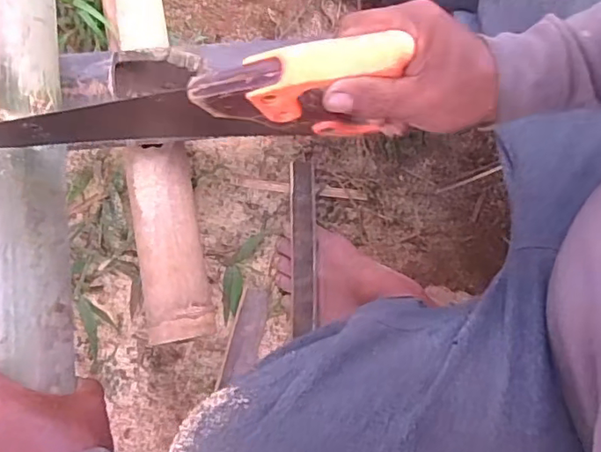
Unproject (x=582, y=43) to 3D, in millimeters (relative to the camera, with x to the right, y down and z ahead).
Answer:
(170, -110, 330)

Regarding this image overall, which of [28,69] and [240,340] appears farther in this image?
[240,340]

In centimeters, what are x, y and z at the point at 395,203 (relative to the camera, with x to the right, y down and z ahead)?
(11.3, -2.7, 65.7)

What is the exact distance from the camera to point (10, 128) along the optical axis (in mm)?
376

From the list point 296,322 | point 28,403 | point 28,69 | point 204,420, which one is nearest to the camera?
point 204,420

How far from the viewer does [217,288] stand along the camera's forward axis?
62.6cm

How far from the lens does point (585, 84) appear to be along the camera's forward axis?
13.16 inches

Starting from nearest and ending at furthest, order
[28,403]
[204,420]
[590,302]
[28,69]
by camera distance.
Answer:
1. [204,420]
2. [590,302]
3. [28,403]
4. [28,69]

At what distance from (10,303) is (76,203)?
254 mm

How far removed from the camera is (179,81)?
0.585m

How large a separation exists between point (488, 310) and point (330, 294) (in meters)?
0.222

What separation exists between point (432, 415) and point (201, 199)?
44.3cm

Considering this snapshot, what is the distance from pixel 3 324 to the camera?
38.9cm

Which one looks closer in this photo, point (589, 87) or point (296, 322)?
point (589, 87)

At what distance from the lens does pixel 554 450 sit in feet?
0.968

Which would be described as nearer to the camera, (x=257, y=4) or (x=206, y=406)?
(x=206, y=406)

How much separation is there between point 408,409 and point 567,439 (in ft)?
0.328

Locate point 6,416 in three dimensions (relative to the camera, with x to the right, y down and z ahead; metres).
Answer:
(-0.194, 0.125, 0.357)

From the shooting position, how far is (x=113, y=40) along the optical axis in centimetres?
61.3

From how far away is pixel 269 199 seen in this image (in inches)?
25.62

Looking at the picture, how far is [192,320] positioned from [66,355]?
6.10 inches

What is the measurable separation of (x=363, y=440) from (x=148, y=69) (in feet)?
1.485

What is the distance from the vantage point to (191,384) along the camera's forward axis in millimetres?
603
